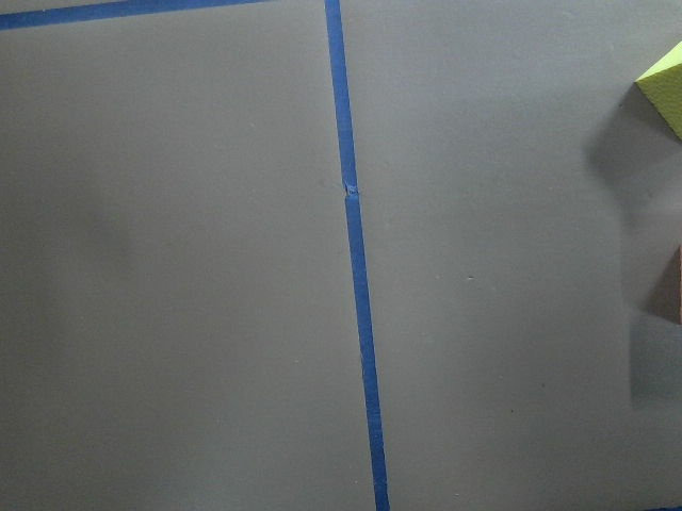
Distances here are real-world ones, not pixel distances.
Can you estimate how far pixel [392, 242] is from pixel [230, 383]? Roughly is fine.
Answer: Best guess: 0.15 meters.
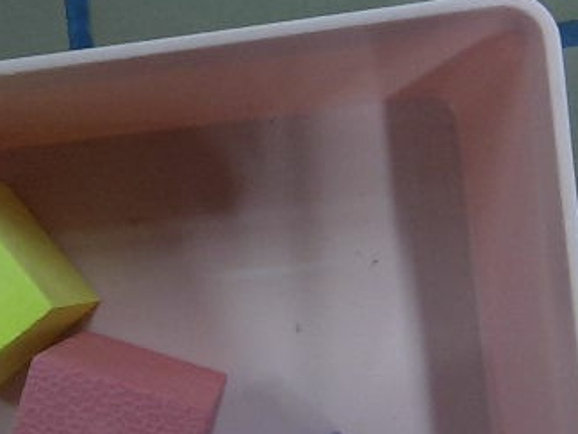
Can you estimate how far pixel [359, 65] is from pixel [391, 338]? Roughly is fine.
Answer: Best guess: 0.11 meters.
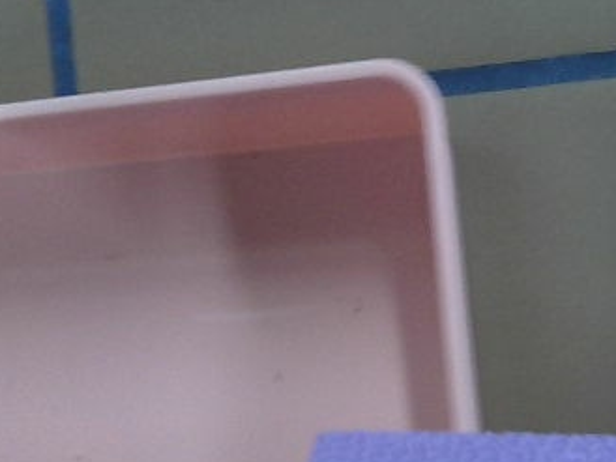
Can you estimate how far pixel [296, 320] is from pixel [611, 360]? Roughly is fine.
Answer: Best guess: 0.11 meters.
